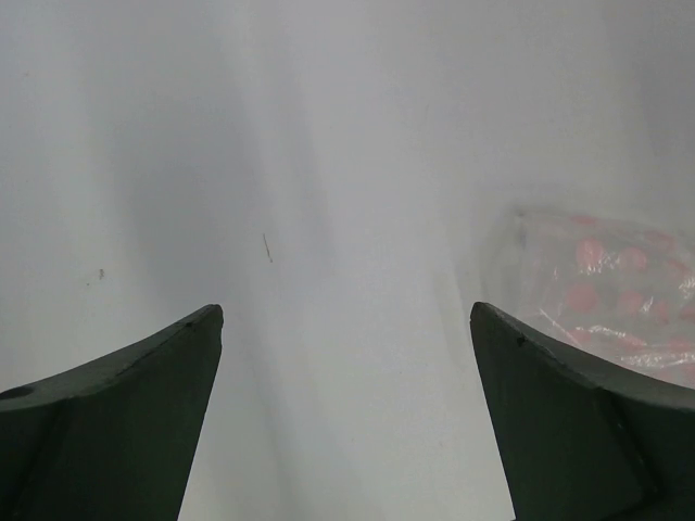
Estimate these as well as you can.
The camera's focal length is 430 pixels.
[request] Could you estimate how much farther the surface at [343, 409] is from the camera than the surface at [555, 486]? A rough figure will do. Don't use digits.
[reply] Thirty centimetres.
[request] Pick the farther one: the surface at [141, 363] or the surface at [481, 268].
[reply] The surface at [481, 268].
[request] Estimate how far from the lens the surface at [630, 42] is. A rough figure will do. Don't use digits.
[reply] Forty-one centimetres.
